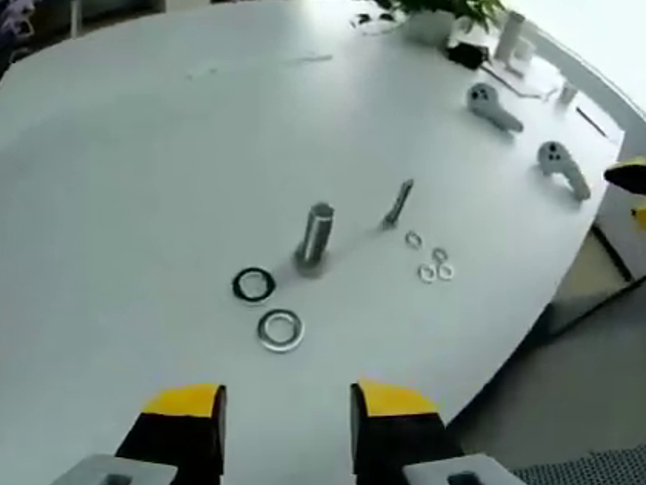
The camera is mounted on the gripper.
### What gripper opening do I need for the silver washer at x=273, y=316 in mm?
Approximately 37 millimeters

### Please report the distance between the lens and the silver washer at x=273, y=316. Use mm.
Approximately 263 millimeters

